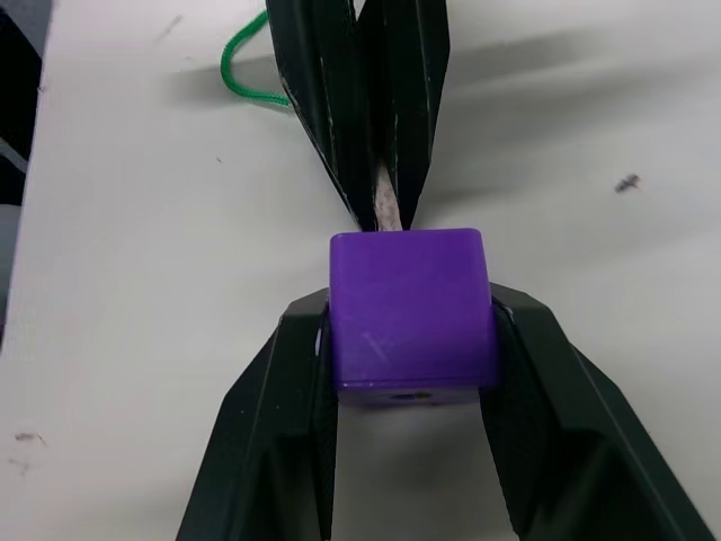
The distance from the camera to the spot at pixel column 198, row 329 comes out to 10.3cm.
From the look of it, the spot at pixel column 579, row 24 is 13.4cm from the camera.
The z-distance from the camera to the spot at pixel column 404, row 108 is 8.3cm.
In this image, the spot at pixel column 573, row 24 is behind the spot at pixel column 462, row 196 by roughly 2.4cm.
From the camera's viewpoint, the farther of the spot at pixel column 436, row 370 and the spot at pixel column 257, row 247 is the spot at pixel column 257, row 247.
